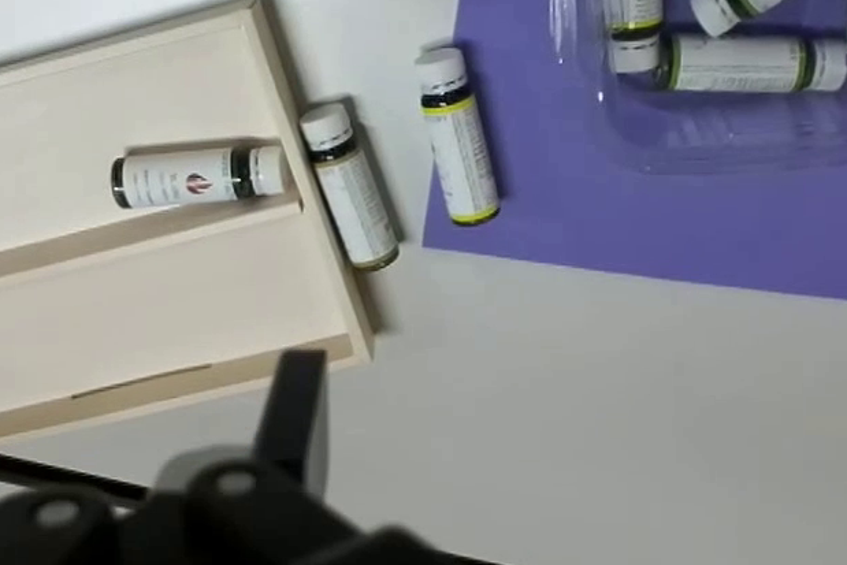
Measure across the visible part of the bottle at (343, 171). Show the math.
Physical span ≈ 8.1 cm
Endpoints: (320, 104), (378, 268)
Span in the image = √((378 - 320)² + (268 - 104)²) = 174 px
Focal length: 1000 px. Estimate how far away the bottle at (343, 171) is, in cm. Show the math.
Distance from the camera = focal length · physical span / span in the image = 1000 · 8.1 / 174 = 46.6 cm
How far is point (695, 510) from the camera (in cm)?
57.2
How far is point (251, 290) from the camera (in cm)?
50.2
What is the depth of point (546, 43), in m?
0.444
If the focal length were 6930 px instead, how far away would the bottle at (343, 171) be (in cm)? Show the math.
Distance from the camera = focal length · physical span / span in the image = 6930 · 8.1 / 174 = 322.6 cm
